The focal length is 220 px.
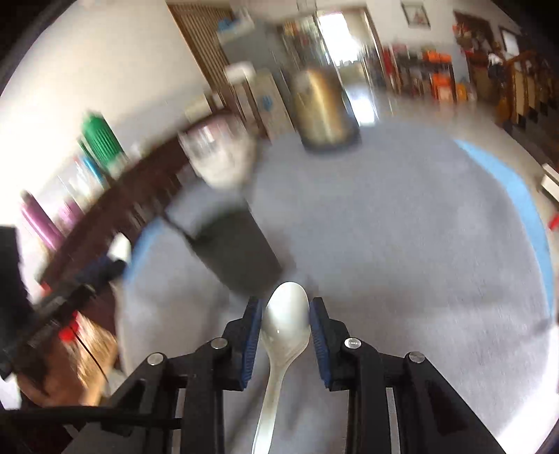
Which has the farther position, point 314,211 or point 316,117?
point 316,117

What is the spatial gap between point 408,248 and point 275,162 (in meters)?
0.40

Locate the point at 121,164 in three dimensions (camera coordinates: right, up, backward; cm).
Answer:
(-48.7, 24.9, -48.1)

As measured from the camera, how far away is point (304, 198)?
0.36 metres

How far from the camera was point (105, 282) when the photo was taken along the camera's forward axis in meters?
0.14

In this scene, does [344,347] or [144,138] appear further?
[144,138]

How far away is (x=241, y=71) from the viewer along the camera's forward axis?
157.7cm

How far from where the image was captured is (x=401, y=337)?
6.53 inches

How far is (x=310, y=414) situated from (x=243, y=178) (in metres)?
0.50

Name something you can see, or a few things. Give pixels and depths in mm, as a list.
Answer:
- cup [238, 251]: 216 mm

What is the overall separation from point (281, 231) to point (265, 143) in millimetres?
472

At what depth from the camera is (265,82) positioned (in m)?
1.74

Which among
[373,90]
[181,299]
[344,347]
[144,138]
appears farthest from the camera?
[373,90]

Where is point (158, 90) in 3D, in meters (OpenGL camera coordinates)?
(-1.094, 1.380, -1.279)

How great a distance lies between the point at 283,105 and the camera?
6.979ft

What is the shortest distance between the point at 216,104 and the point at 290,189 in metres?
1.45

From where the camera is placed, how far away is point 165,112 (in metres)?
1.41

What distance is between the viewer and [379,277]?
0.713 feet
